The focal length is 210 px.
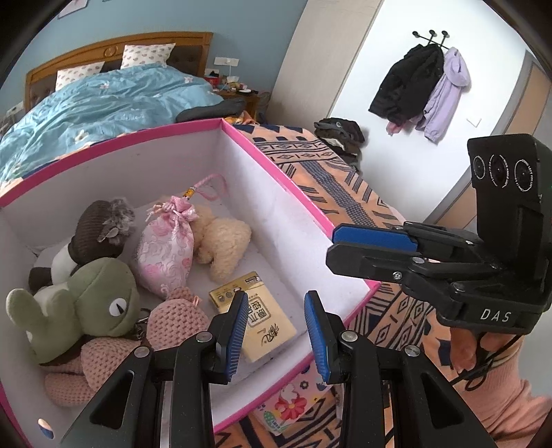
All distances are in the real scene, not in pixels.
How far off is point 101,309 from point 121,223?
7.3 centimetres

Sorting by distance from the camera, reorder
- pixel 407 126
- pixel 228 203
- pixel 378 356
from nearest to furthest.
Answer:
pixel 378 356 → pixel 228 203 → pixel 407 126

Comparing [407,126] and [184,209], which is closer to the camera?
[184,209]

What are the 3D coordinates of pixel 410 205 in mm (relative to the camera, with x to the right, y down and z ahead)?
(914, -254, 1243)

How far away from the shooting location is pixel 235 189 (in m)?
0.235

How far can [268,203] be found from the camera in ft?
0.669

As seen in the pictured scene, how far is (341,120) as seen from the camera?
1276 millimetres

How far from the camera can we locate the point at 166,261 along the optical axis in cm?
16.1

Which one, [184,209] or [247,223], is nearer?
[184,209]

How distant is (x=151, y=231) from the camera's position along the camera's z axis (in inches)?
6.51

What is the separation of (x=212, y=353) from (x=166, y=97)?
1148 millimetres

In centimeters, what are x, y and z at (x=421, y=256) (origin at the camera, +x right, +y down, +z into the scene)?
(7.2, 0.7, 8.8)

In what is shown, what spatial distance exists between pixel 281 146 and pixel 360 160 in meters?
1.273

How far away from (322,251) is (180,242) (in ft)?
0.391

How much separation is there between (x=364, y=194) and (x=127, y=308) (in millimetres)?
439

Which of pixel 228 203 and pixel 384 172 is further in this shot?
pixel 384 172

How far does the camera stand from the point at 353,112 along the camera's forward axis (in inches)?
52.89

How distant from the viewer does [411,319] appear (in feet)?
0.847

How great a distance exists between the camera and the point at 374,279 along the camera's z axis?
0.314 ft

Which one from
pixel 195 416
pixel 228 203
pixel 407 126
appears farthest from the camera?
pixel 407 126

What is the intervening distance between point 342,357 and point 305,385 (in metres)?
0.112

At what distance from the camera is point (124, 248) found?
163 millimetres

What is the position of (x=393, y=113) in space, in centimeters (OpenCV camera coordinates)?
(73.3, -81.5, 101.3)
